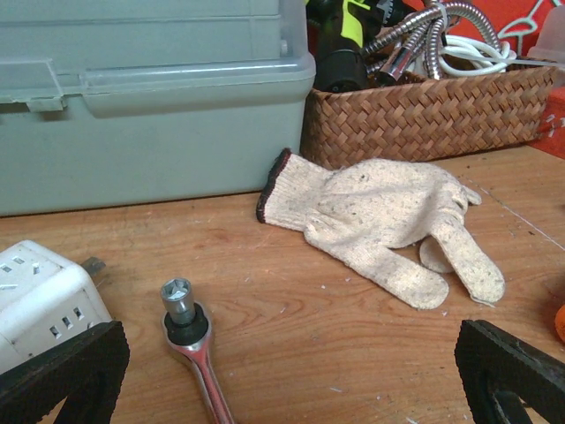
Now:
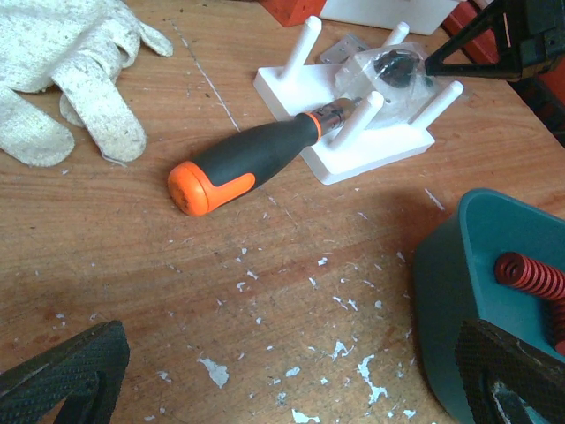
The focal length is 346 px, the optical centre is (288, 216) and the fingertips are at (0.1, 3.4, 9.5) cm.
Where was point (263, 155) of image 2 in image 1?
out of view
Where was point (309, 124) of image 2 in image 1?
out of view
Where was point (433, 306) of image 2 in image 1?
out of view
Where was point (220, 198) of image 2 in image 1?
out of view
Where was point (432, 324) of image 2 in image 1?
out of view
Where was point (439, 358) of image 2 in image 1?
out of view
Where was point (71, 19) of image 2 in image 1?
[417, 189]
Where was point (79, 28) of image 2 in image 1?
[425, 194]
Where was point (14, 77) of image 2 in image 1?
[387, 237]
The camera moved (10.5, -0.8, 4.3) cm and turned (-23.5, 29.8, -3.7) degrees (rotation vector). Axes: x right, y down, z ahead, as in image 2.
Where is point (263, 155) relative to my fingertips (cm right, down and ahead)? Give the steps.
In image 1: out of view, so can't triangulate
Estimated depth ≈ 22.0 cm
Right of the camera = (x − centre x) × depth ÷ focal length = (263 − 288) × 22.0 ÷ 346 = -1.6 cm
Down from the camera = (y − centre y) × depth ÷ focal length = (155 − 216) × 22.0 ÷ 346 = -3.9 cm
Offset = (right, down, depth) − fingertips = (-1.6, -3.9, 22.0) − (0.1, 3.4, 9.5) = (-1.7, -7.3, 12.5) cm
Would the fingertips close on that exact spot? no
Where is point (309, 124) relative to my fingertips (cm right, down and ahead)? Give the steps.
In image 1: out of view, so can't triangulate
Estimated depth ≈ 25.2 cm
Right of the camera = (x − centre x) × depth ÷ focal length = (309 − 288) × 25.2 ÷ 346 = 1.5 cm
Down from the camera = (y − centre y) × depth ÷ focal length = (124 − 216) × 25.2 ÷ 346 = -6.7 cm
Offset = (right, down, depth) − fingertips = (1.5, -6.7, 25.2) − (0.1, 3.4, 9.5) = (1.4, -10.1, 15.7) cm
Would the fingertips close on that exact spot? no
